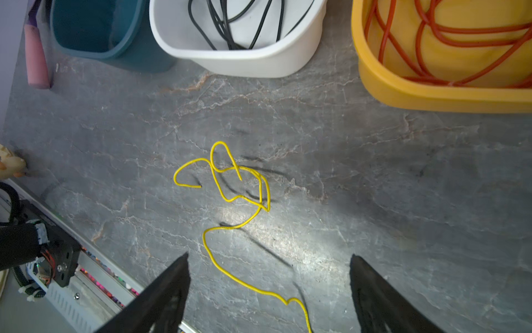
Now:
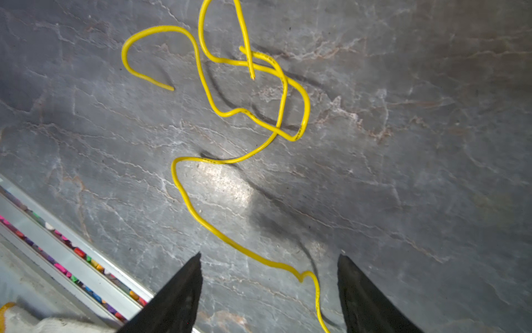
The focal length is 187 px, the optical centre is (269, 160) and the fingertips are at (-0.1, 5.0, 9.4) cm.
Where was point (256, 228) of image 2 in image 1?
[259, 270]
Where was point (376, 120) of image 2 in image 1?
[317, 189]
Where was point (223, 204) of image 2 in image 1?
[236, 256]
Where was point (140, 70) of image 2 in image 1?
[181, 178]
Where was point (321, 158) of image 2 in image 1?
[290, 217]
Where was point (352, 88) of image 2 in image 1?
[299, 172]
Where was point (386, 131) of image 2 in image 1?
[324, 195]
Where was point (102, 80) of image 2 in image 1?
[161, 186]
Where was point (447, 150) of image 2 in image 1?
[363, 202]
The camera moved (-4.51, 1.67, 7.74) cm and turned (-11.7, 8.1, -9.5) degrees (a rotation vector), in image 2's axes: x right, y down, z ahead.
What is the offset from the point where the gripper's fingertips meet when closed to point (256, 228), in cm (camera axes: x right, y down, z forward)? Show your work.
Same point in image 1: (259, 270)
Lens distortion: small
With the camera's turn undone = (259, 270) rotated by (11.7, -8.1, 9.5) degrees = (220, 221)
Shift in x = 220 - 256 = -36 px
Pixels from centre = 220 - 269 = -49 px
Depth = (focal length × move right - pixels from centre × move ahead) / shift = (187 × (-4.51) - (-49) × 7.74) / (-36) = (-843.37 - (-379.26)) / (-36) = -464.11 / (-36) = 12.9 cm
Right of the camera ≈ -0.8 cm
Down from the camera ≈ 4.4 cm
Offset = (right, down, depth) - fingertips = (-0.8, 4.4, 12.9) - (-0.1, 5.0, 9.4) = (-0.7, -0.6, 3.5) cm
Would closing now pinch that exact spot? no
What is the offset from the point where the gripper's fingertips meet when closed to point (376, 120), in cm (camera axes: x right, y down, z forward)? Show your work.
Same point in image 1: (317, 189)
Lens distortion: small
With the camera's turn undone = (317, 189) rotated by (11.7, -8.1, 9.5) degrees = (287, 156)
Shift in x = 287 - 376 = -89 px
Pixels from centre = 287 - 269 = 18 px
Depth = (focal length × move right - pixels from centre × move ahead) / shift = (187 × (-4.51) - 18 × 7.74) / (-89) = (-843.37 - 139.32) / (-89) = -982.69 / (-89) = 11.0 cm
Right of the camera ≈ 6.4 cm
Down from the camera ≈ -2.2 cm
Offset = (right, down, depth) - fingertips = (6.4, -2.2, 11.0) - (-0.1, 5.0, 9.4) = (6.5, -7.2, 1.6) cm
Would closing now pinch that exact spot? no
